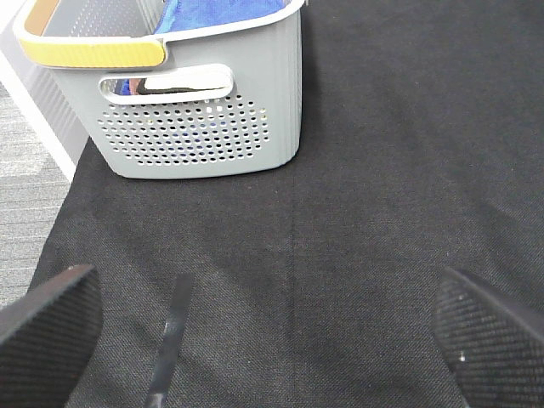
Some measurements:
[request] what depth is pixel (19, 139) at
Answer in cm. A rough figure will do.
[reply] Depth: 156 cm.
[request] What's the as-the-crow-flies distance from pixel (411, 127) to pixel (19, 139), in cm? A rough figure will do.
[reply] That's roughly 153 cm.
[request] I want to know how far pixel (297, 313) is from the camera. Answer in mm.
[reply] 361 mm, roughly.
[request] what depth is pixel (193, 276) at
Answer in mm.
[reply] Somewhere near 396 mm.
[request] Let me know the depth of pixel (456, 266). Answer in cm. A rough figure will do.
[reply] It's about 37 cm away.
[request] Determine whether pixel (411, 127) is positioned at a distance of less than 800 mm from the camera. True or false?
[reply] true
